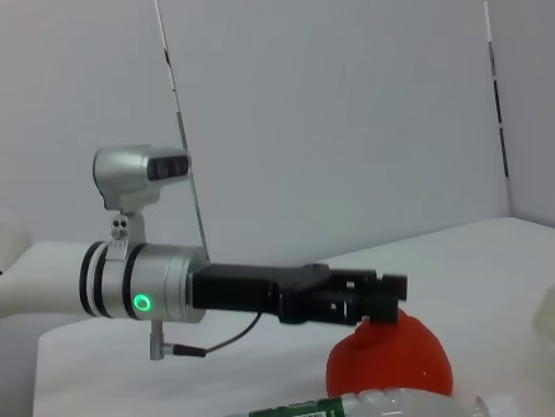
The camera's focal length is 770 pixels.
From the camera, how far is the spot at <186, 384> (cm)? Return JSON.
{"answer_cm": 65.6}

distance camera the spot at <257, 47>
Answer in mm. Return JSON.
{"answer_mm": 904}

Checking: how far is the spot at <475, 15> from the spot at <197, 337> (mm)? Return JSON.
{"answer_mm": 533}

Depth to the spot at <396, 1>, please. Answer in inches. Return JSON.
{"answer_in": 36.8}

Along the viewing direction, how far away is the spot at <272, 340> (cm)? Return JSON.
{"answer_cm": 72.3}

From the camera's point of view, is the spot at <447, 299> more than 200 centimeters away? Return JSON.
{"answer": false}

